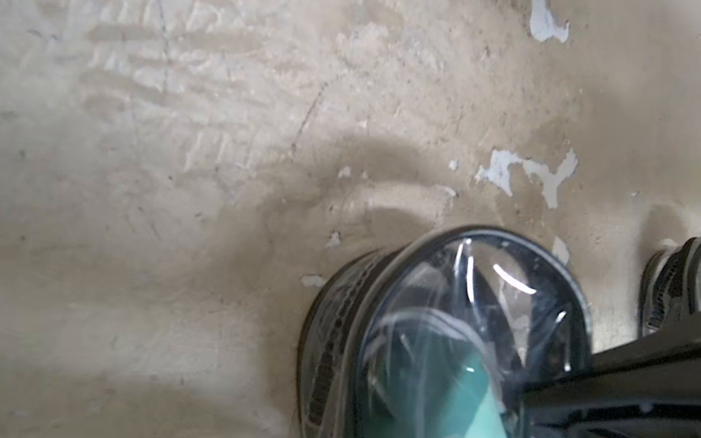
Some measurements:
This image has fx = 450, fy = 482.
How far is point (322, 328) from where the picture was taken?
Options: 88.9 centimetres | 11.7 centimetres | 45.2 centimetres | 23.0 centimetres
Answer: 11.7 centimetres
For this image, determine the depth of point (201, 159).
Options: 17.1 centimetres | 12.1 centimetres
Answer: 12.1 centimetres
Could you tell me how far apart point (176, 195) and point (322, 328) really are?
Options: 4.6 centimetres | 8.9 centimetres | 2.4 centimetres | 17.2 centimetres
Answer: 4.6 centimetres
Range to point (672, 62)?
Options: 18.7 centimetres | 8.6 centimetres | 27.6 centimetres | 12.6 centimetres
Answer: 27.6 centimetres
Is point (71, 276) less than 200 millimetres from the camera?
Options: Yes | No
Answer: Yes
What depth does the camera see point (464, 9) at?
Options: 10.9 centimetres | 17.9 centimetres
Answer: 17.9 centimetres
